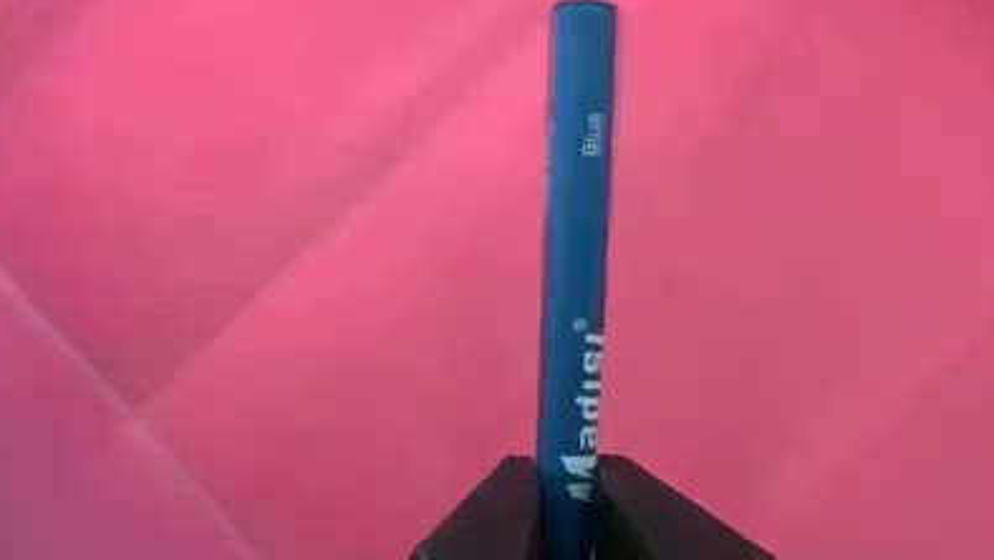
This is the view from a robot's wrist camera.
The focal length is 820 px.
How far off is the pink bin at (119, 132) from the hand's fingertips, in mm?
102 millimeters
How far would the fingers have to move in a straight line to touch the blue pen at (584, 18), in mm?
60 millimeters
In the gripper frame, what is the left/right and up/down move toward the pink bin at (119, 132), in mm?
78 millimeters to the left, then 44 millimeters up
